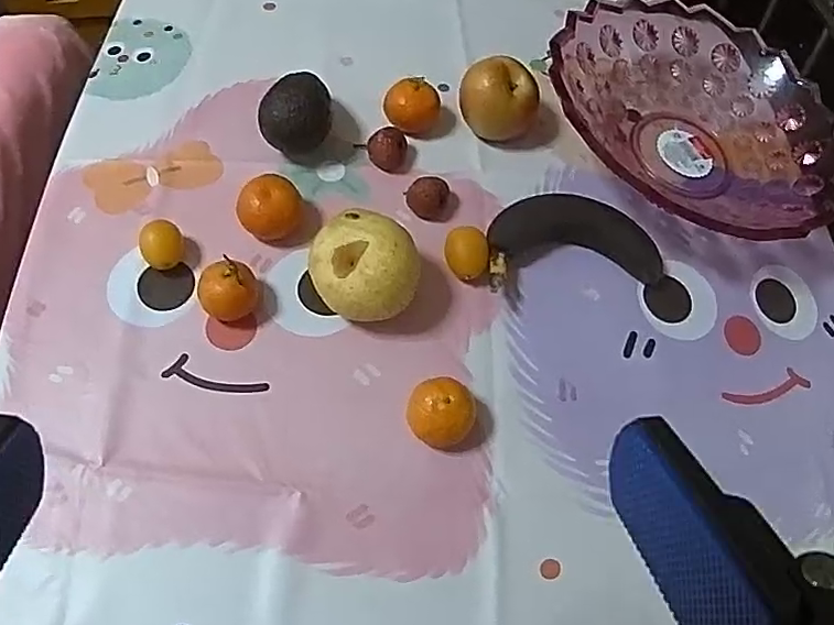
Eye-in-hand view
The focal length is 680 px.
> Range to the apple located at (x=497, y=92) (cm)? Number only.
49.7
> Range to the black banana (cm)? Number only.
46.0
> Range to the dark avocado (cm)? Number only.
49.2
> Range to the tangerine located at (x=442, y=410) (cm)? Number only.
37.7
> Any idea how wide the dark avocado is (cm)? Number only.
5.4
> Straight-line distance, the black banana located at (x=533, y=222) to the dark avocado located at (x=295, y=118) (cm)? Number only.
18.7
